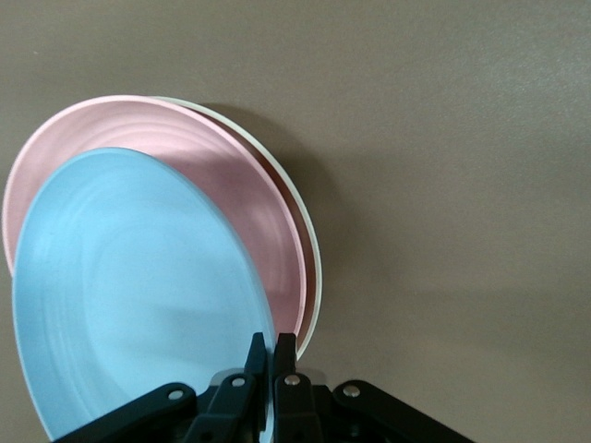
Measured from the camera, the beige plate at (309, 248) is 20.3 cm away.
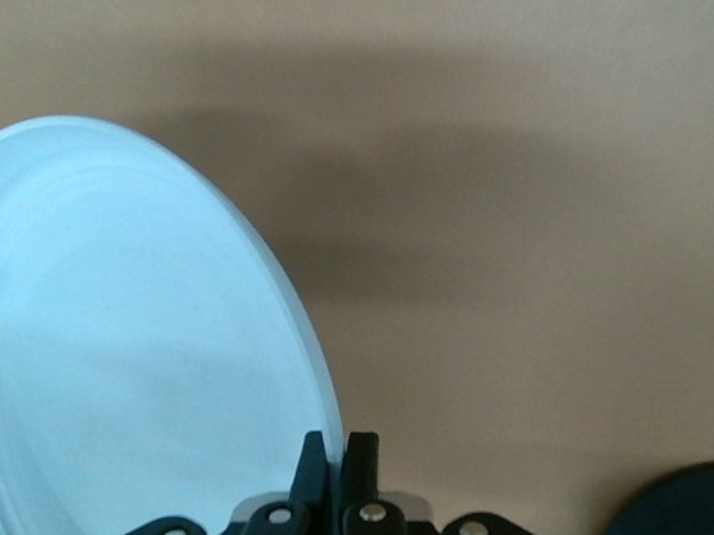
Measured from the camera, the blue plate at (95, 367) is 21.7 cm away.
